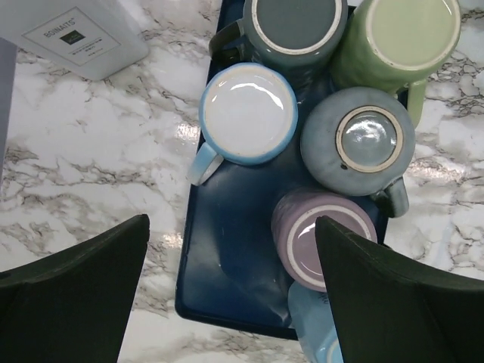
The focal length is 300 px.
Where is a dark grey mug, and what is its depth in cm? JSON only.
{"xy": [293, 35], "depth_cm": 23.2}
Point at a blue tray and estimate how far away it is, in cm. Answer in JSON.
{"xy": [234, 283], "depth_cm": 33.8}
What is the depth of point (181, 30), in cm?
32.3
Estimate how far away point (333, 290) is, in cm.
12.1
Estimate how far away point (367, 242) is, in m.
0.10
